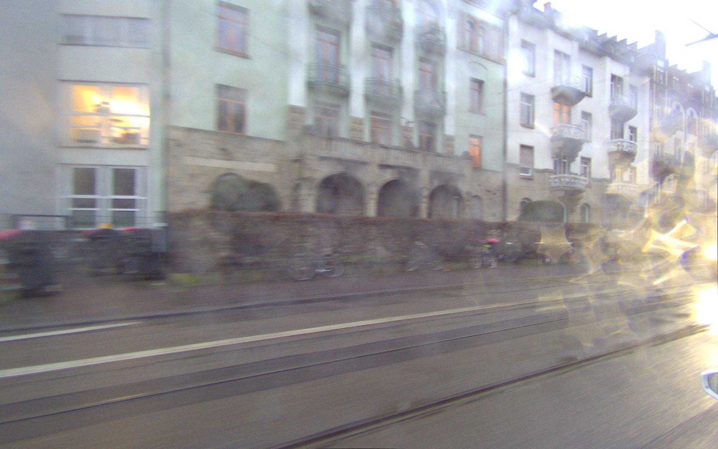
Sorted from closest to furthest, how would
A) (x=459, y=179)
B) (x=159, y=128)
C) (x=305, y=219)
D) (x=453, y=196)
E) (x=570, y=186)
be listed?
(x=305, y=219) < (x=159, y=128) < (x=459, y=179) < (x=453, y=196) < (x=570, y=186)

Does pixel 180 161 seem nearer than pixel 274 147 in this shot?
Yes

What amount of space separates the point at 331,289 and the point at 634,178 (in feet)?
120

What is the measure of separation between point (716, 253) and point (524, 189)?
12880 millimetres

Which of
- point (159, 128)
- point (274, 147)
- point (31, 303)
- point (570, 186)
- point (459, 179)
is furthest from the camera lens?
point (570, 186)

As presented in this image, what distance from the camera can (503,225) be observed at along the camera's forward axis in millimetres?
18123

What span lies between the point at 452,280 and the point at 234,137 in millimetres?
10911

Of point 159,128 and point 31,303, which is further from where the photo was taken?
point 159,128

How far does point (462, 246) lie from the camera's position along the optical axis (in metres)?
15.1

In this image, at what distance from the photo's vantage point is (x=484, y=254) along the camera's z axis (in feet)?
48.9

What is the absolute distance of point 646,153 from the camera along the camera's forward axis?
115 feet

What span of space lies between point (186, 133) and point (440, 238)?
1097 cm

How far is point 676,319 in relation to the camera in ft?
21.0

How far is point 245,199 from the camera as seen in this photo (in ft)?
38.4

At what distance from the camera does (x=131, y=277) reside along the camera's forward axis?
412 inches

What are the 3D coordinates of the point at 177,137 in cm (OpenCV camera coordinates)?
(-739, -348, 1478)

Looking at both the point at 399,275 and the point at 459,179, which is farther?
the point at 459,179

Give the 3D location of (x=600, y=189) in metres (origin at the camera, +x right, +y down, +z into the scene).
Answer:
(19.72, -3.03, 30.39)

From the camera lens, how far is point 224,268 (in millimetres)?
10064

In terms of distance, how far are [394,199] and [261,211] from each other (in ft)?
33.2

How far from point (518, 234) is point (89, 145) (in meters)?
20.4

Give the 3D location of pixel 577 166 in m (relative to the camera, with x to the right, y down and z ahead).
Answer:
(17.15, -4.67, 29.31)

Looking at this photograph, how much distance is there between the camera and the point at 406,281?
1039 centimetres
